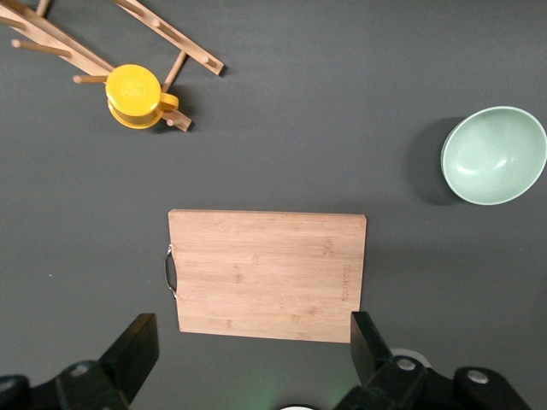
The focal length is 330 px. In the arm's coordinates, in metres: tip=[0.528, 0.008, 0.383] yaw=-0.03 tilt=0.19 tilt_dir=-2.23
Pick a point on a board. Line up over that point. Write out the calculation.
Board: pixel (267, 274)
Going straight down, the gripper lands at: (296, 188)
Error right in the image ≈ -0.053 m
Error up in the image ≈ -0.150 m
Image right, in the arm's axes = (cos(yaw), sin(yaw)) = (cos(-0.03), sin(-0.03)) = (1.000, -0.030)
Image up, in the arm's axes = (-sin(yaw), cos(yaw)) = (0.030, 1.000)
Move = error right × image right + error up × image up = -0.053 × (1.000, -0.030) + (-0.150) × (0.030, 1.000) = (-0.057, -0.148) m
Goal = tip + move = (0.528, 0.008) + (-0.057, -0.148) = (0.471, -0.140) m
Length of the move = √((-0.057)² + (-0.148)²) = 0.159 m
Lined up before the move (within 0.02 m)? 0.159 ≥ 0.02, so no
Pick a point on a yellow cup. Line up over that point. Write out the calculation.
Yellow cup: pixel (138, 97)
Going straight down, the gripper lands at: (296, 188)
Error right in the image ≈ -0.198 m
Error up in the image ≈ 0.140 m
Image right, in the arm's axes = (cos(yaw), sin(yaw)) = (cos(-0.03), sin(-0.03)) = (1.000, -0.030)
Image up, in the arm's axes = (-sin(yaw), cos(yaw)) = (0.030, 1.000)
Move = error right × image right + error up × image up = -0.198 × (1.000, -0.030) + 0.140 × (0.030, 1.000) = (-0.194, 0.146) m
Goal = tip + move = (0.528, 0.008) + (-0.194, 0.146) = (0.334, 0.154) m
Length of the move = √((-0.194)² + 0.146²) = 0.243 m
Lined up before the move (within 0.02 m)? 0.243 ≥ 0.02, so no
